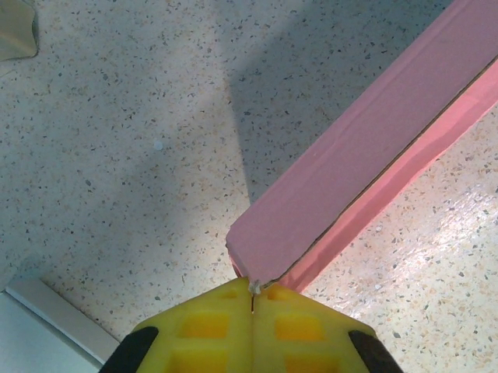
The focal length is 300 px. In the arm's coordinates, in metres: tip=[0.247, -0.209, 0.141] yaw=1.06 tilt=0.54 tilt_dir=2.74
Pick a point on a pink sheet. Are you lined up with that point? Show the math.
Pink sheet: at (270, 238)
Where the gripper would land: (265, 244)
Offset right in the image ≈ 0.005 m
Offset up in the image ≈ 0.019 m
Image right, in the arm's axes = (cos(yaw), sin(yaw)) = (cos(1.06), sin(1.06)) = (0.489, 0.872)
Image up, in the arm's axes = (-sin(yaw), cos(yaw)) = (-0.872, 0.489)
Move = offset right × image right + offset up × image up = 0.005 × (0.489, 0.872) + 0.019 × (-0.872, 0.489) = (-0.014, 0.014) m
New position = tip + move = (0.247, -0.209) + (-0.014, 0.014) = (0.233, -0.195) m
Distance to move = √((-0.014)² + 0.014²) = 0.01980 m
Lined up (within 0.02 m)? 0.01980 < 0.02, so yes
